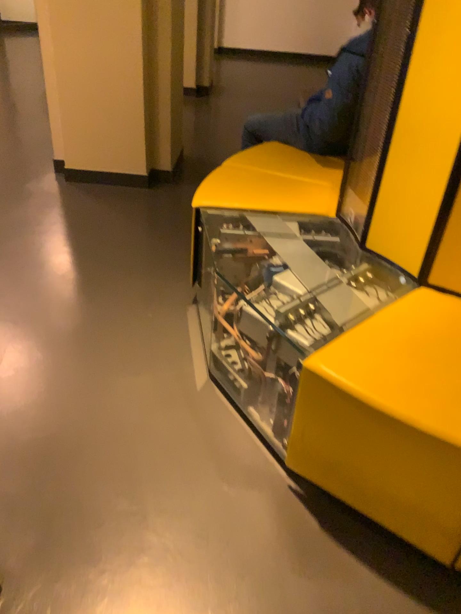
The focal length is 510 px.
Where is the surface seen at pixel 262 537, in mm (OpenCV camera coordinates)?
(91, 669, 1449)

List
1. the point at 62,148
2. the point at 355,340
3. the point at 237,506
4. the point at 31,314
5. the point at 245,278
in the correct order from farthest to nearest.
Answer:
the point at 62,148 → the point at 31,314 → the point at 245,278 → the point at 237,506 → the point at 355,340

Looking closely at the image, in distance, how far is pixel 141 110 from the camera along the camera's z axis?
10.4ft

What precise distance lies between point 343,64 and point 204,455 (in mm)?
1803

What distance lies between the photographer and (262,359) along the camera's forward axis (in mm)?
1643

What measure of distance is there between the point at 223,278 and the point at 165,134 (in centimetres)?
175

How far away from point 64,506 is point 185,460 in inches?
14.9

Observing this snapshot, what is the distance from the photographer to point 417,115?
5.02 feet

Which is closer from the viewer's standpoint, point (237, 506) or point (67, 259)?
point (237, 506)

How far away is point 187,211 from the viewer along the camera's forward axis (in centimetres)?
322

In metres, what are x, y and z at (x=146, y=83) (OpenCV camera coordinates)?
(-0.50, -1.30, 3.09)

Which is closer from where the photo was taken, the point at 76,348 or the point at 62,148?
the point at 76,348

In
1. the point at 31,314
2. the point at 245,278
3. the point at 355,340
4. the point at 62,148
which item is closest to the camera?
the point at 355,340

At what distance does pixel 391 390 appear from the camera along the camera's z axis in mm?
1250

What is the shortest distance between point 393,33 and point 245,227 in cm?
83

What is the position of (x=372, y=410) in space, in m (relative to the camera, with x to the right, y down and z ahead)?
(0.34, 0.26, 1.23)

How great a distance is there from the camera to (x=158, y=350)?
210cm

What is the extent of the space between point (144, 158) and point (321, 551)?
2630mm

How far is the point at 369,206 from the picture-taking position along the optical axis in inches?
71.4

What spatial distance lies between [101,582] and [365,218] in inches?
57.0

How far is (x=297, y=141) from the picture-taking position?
8.81 ft

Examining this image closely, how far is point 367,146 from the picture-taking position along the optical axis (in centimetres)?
185
